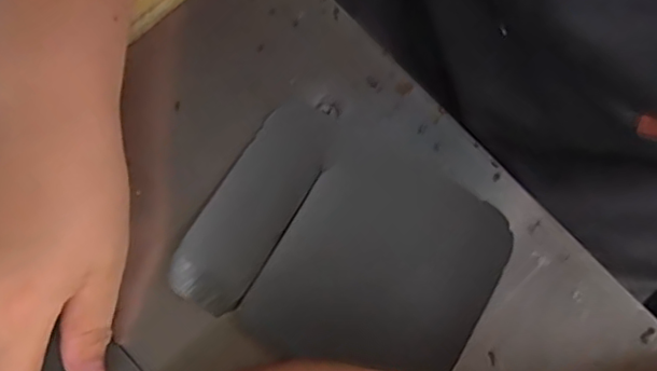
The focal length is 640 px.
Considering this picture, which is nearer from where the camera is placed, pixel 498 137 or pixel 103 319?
pixel 103 319

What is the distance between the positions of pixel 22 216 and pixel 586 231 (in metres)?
0.370

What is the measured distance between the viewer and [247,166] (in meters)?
0.299

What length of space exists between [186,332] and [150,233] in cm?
4.9

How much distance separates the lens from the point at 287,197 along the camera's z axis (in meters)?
0.296

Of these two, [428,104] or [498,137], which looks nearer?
[428,104]

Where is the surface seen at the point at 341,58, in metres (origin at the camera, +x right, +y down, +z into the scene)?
(0.007, -0.062, 0.314)

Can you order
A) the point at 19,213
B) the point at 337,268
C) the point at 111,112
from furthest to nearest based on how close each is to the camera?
the point at 337,268, the point at 111,112, the point at 19,213

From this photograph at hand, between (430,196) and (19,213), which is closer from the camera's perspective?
(19,213)

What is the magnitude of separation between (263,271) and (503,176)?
12.0 cm

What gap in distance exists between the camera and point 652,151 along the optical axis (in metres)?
0.423

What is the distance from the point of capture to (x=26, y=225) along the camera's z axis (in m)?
0.234

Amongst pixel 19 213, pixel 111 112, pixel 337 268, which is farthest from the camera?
pixel 337 268

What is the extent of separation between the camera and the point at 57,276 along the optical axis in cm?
24.2

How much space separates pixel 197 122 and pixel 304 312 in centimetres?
10.3

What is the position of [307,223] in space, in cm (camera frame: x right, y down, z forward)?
(-1.0, 1.8, 29.4)

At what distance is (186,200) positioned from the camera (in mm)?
298

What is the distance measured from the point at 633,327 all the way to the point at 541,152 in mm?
191

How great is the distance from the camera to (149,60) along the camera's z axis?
314mm

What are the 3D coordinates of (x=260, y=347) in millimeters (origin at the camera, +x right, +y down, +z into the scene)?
(-30, 71, 282)

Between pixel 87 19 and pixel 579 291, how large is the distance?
0.240 meters

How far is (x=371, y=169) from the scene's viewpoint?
299 mm

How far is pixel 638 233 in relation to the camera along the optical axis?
451mm
